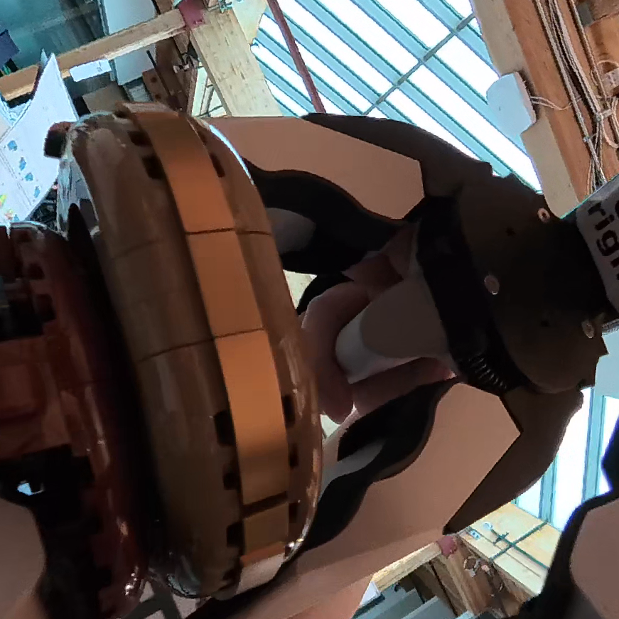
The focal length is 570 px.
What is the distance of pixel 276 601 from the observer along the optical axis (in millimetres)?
114

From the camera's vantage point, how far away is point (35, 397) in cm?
7.3

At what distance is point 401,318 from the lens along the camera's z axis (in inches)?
7.30

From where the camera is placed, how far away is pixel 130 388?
84mm

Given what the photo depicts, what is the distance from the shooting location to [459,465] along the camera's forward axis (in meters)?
0.145

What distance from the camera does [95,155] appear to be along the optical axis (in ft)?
0.293

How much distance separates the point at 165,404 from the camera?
79 millimetres

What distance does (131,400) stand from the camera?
8.4 centimetres
